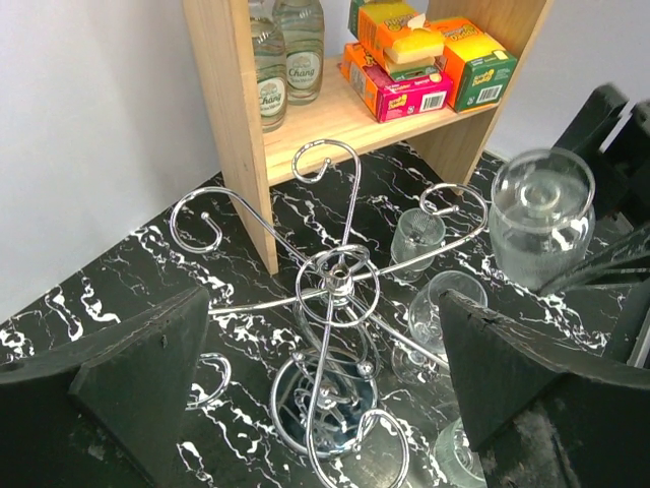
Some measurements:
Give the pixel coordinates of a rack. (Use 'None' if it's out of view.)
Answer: <335, 280>
